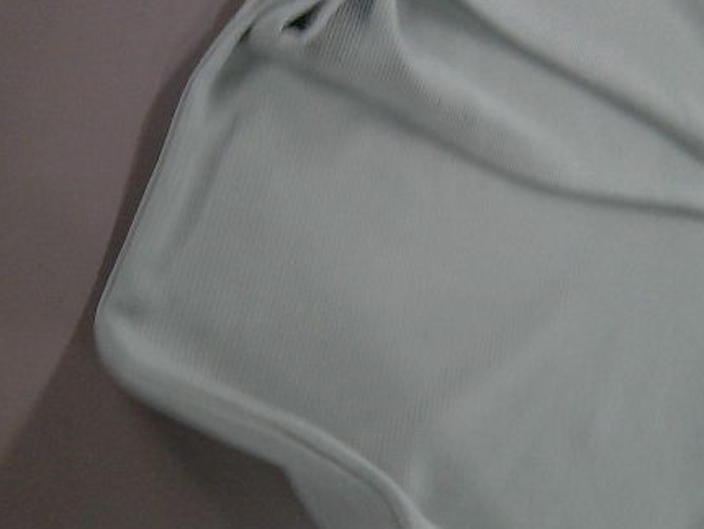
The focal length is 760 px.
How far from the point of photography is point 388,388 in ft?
1.093

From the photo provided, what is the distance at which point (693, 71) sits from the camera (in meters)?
0.424

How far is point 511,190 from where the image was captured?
0.369 m

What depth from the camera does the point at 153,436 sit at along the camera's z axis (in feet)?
0.993

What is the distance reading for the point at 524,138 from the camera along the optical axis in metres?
0.374

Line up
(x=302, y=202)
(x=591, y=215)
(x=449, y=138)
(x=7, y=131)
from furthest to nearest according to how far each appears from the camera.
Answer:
(x=591, y=215), (x=449, y=138), (x=302, y=202), (x=7, y=131)

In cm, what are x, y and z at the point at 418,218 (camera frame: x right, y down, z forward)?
(3.1, -2.1, 34.9)

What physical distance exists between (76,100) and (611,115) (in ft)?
0.859

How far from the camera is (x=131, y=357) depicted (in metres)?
0.294

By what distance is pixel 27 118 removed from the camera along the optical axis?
296 millimetres

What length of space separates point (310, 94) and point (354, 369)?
0.122 meters

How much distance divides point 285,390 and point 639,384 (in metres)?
0.194

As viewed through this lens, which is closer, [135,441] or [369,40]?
[135,441]

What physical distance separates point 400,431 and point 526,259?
10.5 centimetres

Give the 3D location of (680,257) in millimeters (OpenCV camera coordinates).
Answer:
(180, -4, 411)

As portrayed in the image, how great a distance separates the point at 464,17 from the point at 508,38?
0.085 feet

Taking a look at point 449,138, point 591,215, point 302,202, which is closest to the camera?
point 302,202

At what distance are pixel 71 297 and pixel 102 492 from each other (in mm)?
75

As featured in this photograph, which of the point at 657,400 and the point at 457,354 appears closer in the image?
the point at 457,354

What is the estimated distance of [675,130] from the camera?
41.4cm

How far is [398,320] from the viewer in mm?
339

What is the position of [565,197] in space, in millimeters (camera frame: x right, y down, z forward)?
(108, -34, 380)

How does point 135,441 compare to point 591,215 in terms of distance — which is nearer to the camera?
point 135,441
